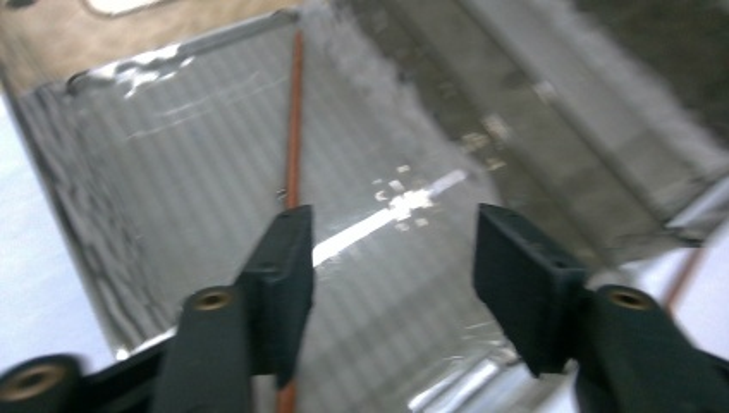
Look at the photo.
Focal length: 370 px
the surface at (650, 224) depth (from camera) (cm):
15
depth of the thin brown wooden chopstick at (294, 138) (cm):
22
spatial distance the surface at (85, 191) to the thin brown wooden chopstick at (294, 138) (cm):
10
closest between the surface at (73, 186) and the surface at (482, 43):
surface at (73, 186)
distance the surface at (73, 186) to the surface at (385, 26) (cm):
15
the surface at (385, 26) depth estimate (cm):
19
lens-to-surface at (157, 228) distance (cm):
19
